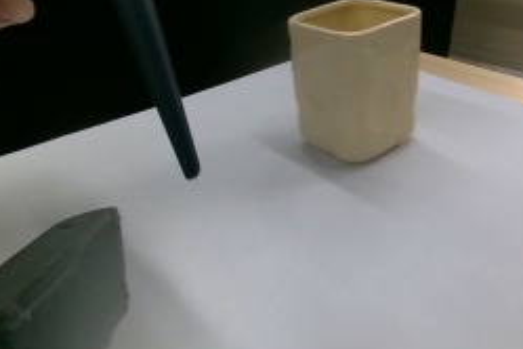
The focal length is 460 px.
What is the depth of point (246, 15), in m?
0.892
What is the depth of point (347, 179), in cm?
35.8
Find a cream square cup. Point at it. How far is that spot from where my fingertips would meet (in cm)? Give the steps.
Where the fingertips would meet: pixel (328, 221), depth ≈ 11.2 cm
Cream square cup: pixel (353, 34), depth ≈ 30.7 cm
Forward = object depth − fingertip depth = 30.7 − 11.2 = 19.5 cm
Right of the fingertips ≈ 3.2 cm
Down from the fingertips ≈ -11.4 cm
Distance = √(forward² + right² + down²) = √(19.5² + 3.2² + (-11.4)²) = 22.8 cm
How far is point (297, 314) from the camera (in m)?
0.254
